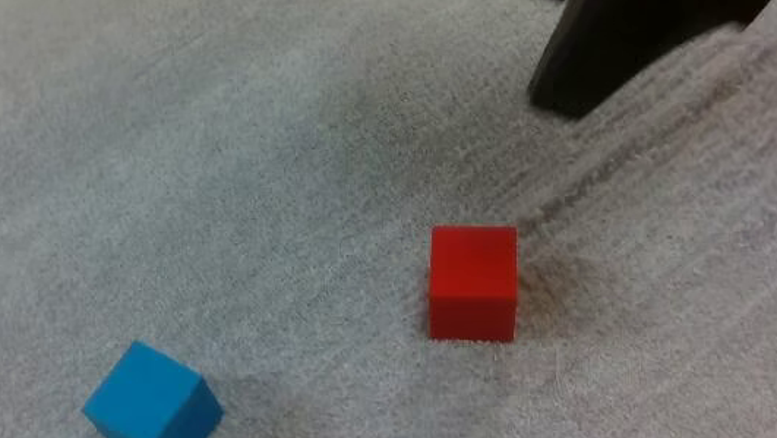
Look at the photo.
Q: To hold on to the blue cube at (154,409) for as long as possible while panning, which way should the camera go, left or right?
A: Left.
Q: Which direction word would mislead someone about where the blue cube at (154,409) is relative to the red cube at (473,283), right or left?
A: Right.
